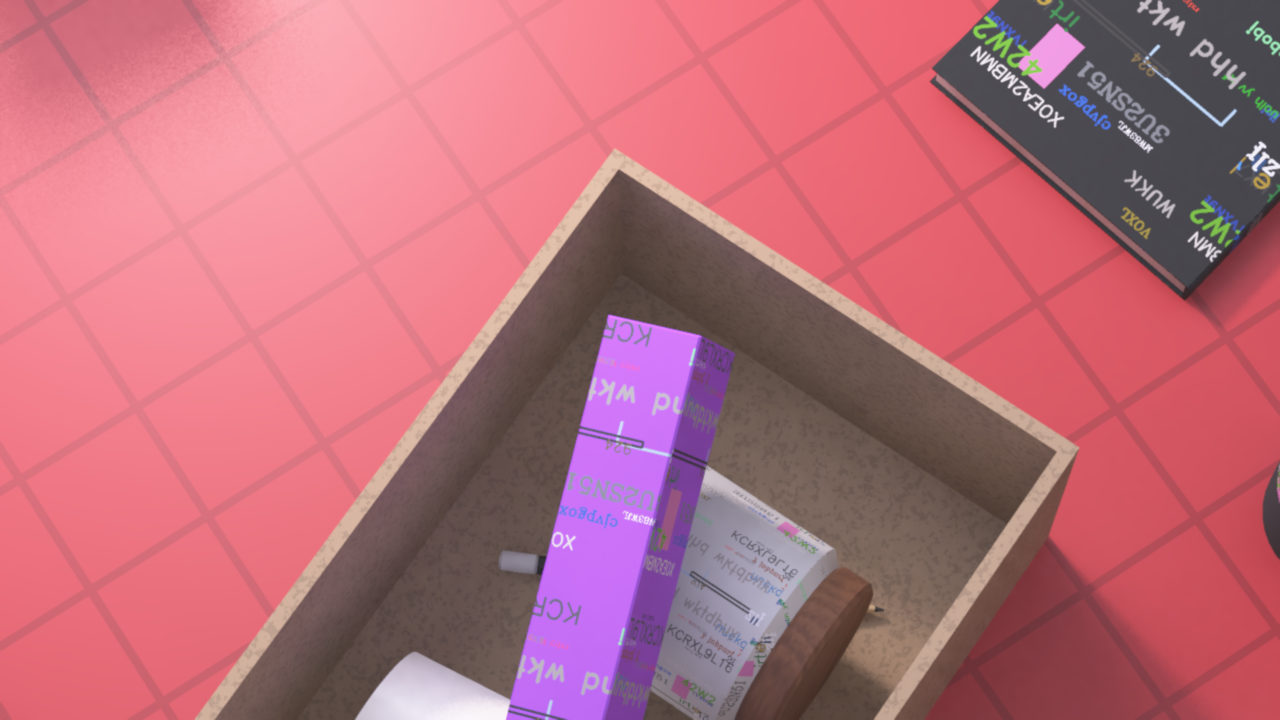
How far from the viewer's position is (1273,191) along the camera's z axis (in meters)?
1.57

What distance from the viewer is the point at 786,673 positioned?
144.6 cm

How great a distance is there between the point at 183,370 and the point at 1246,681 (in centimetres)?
42.5

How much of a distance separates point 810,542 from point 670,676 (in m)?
0.07

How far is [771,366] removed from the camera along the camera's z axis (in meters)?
1.56

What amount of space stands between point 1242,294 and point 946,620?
0.779 feet

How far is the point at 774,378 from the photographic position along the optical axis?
156.5 cm

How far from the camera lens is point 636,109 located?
5.257 ft

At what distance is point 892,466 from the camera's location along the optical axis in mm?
1554

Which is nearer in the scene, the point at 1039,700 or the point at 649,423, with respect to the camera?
the point at 649,423

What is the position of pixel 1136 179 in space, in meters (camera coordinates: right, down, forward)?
(0.193, -0.070, 1.577)

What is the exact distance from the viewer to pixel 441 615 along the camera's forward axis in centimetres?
153.7

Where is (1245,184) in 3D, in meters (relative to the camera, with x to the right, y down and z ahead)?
(0.236, -0.068, 1.576)

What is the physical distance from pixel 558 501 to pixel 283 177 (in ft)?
0.56

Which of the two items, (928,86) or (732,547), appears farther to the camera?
(928,86)

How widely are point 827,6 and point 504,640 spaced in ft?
0.95

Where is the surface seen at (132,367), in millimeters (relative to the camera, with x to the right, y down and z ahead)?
(-197, 3, 1571)

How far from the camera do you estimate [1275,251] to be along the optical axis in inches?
62.33

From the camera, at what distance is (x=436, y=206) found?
5.218ft

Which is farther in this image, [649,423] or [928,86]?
[928,86]

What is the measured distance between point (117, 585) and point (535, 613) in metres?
0.22
